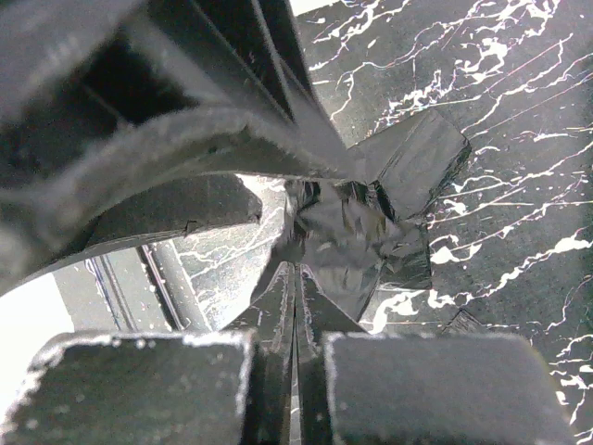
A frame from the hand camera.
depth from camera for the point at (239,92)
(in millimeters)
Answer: 68 millimeters
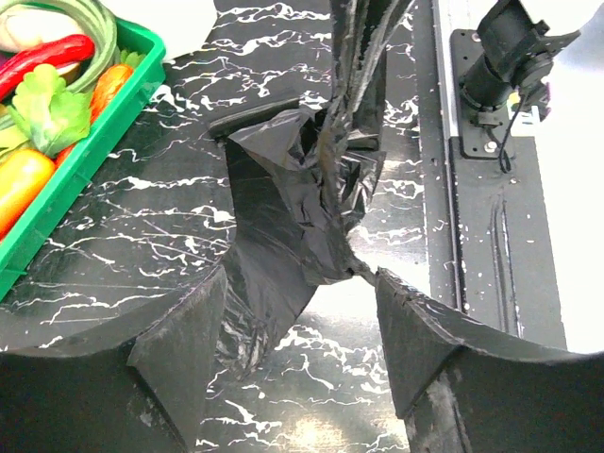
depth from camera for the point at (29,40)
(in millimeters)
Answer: 419 millimeters
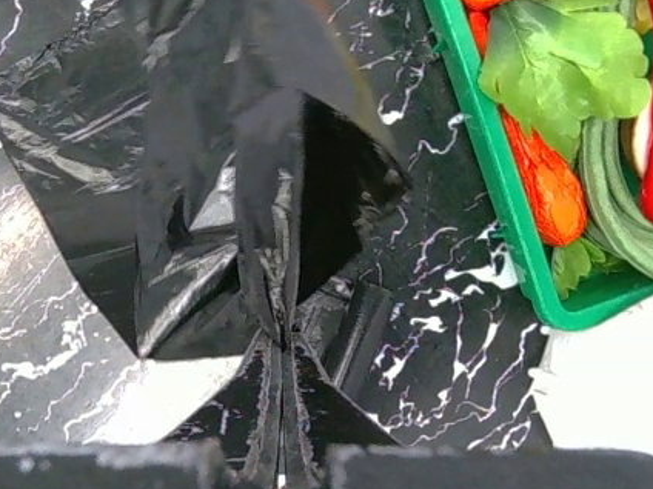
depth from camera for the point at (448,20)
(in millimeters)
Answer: 344 millimeters
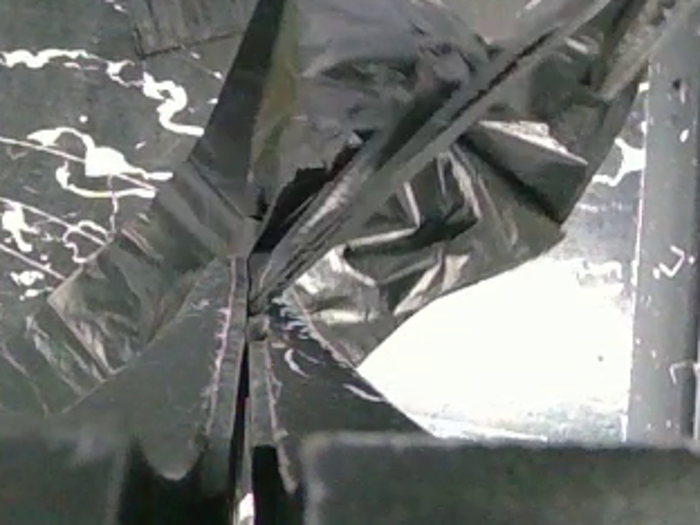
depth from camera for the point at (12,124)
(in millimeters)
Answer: 388 millimeters
